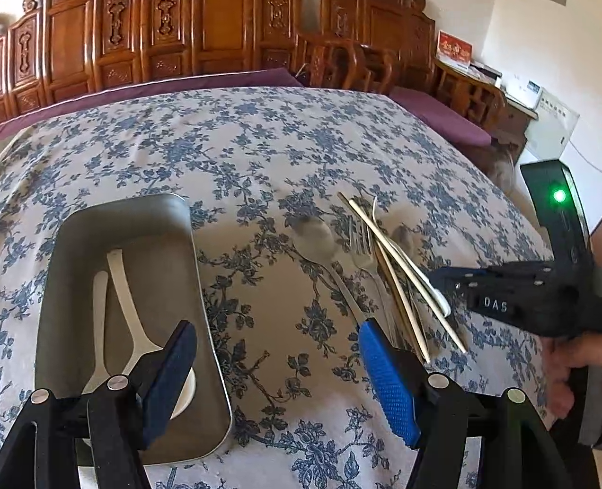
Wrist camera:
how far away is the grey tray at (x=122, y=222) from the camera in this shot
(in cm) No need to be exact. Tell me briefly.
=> It's roughly 23 centimeters from the lens.
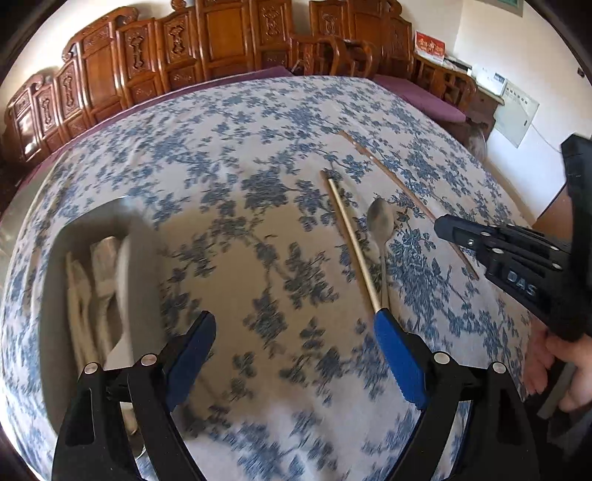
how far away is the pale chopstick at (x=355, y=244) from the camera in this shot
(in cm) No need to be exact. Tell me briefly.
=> It's roughly 20 centimeters from the lens.
